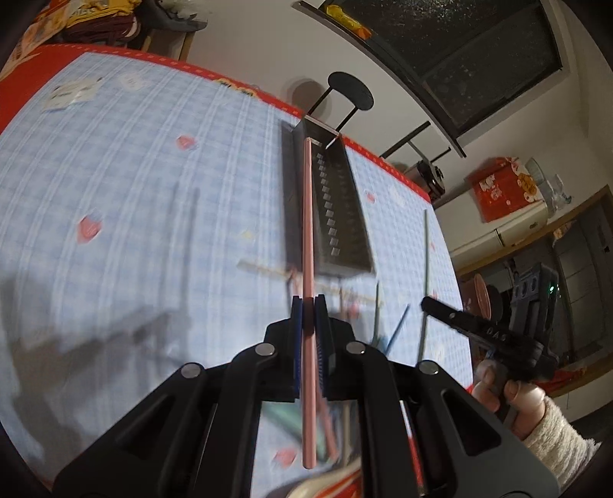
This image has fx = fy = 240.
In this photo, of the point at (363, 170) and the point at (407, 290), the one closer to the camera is the point at (407, 290).
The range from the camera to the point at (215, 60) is 79.8 cm.
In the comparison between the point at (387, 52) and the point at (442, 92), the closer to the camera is the point at (387, 52).
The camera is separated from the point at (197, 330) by 18.3 cm.
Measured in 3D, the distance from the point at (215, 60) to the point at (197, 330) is 118.5 cm.
